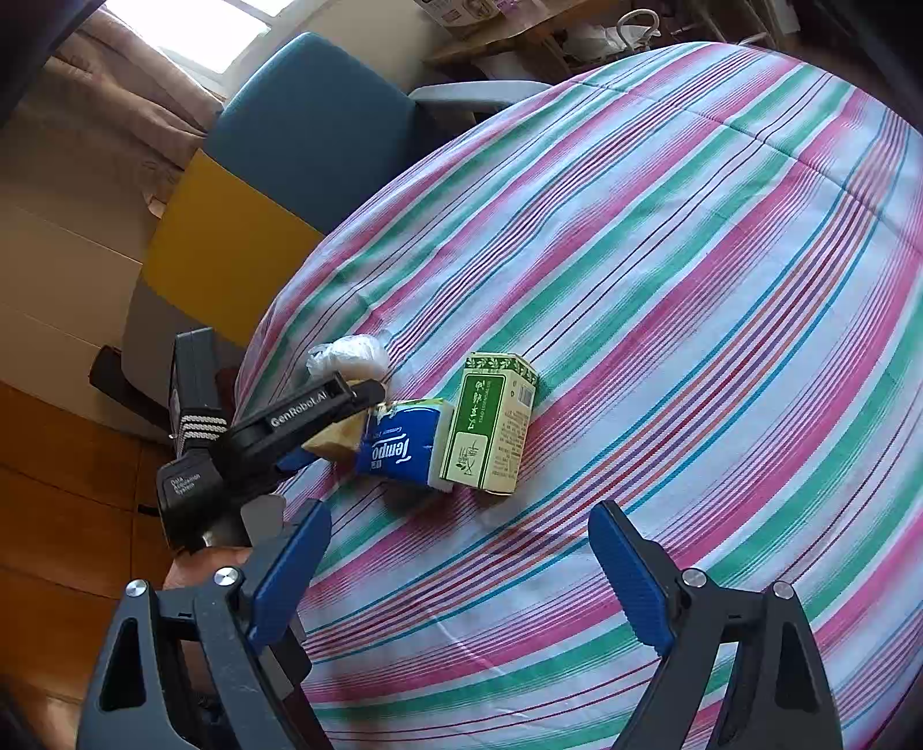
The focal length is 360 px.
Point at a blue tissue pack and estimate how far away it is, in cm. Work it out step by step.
Position in the image: (404, 445)
Endpoints: (403, 483), (404, 401)
Apparent size = sqrt((404 - 403)^2 + (483 - 401)^2) = 82 px
Real size ≈ 5.3 cm
Depth = focal length * real size / apparent size = 360 * 5.3 / 82 = 23.3 cm
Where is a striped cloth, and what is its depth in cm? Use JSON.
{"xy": [692, 289], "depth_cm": 15.8}
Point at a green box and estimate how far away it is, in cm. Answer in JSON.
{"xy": [490, 427], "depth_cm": 18.1}
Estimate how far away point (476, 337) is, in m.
0.24
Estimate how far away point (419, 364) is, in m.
0.27
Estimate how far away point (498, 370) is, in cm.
18.7
